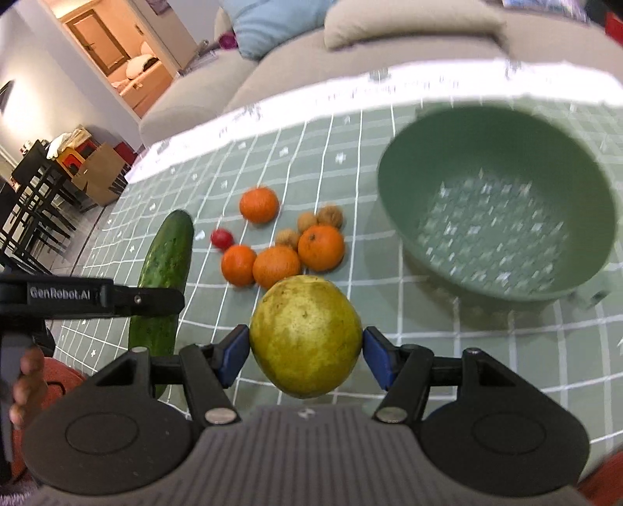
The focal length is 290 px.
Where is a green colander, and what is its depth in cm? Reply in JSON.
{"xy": [498, 202], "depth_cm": 23.9}
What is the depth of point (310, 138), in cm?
40.6
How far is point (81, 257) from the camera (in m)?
1.620
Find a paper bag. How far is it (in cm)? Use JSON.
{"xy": [97, 175], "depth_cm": 150.3}
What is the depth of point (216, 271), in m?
0.336
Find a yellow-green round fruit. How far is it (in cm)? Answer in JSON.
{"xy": [306, 335], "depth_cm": 11.4}
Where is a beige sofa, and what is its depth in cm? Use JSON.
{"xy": [273, 66], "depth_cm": 67.8}
